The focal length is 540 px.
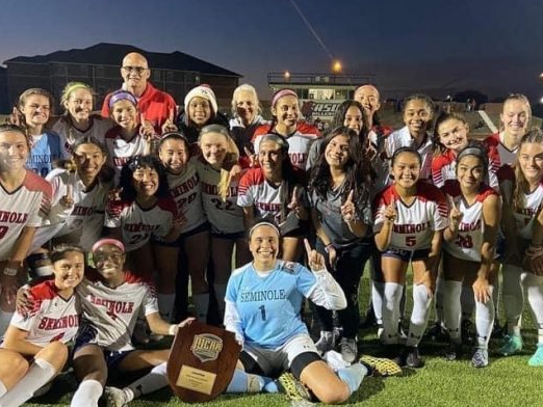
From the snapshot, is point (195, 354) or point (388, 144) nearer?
point (195, 354)

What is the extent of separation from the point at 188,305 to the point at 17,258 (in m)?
1.68

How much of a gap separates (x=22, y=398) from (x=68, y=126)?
2.31 m

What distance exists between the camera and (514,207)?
150 inches

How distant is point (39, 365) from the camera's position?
9.93ft

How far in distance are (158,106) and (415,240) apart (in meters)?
2.69

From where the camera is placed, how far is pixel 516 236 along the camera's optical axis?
153 inches

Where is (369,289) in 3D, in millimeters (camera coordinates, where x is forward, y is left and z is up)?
(5969, -1096, -955)

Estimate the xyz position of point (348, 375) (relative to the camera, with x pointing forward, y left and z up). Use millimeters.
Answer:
(3329, -484, -1073)

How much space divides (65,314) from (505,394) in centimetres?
271

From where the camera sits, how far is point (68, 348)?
3228 millimetres

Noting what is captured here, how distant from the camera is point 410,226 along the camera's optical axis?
3.75 meters

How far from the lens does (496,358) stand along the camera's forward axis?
12.6 feet

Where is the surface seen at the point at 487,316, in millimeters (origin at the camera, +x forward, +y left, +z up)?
(3740, -1527, -797)

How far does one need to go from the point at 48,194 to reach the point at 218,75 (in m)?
51.4

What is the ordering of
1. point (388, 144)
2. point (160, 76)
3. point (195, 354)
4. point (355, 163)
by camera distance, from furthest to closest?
point (160, 76), point (388, 144), point (355, 163), point (195, 354)

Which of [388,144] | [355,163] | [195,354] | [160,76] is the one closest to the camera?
[195,354]

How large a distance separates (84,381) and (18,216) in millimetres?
1344

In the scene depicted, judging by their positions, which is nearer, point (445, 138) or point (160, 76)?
point (445, 138)

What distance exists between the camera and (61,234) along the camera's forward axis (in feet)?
13.4

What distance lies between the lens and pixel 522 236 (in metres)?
3.88

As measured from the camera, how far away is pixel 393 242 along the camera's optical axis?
383cm

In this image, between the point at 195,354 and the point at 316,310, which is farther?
the point at 316,310
